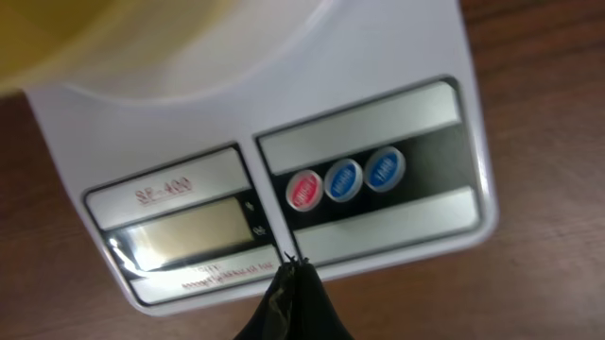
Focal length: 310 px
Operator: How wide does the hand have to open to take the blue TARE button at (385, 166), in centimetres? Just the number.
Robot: 1.6
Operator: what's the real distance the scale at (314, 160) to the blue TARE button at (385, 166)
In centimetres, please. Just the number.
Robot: 2.4
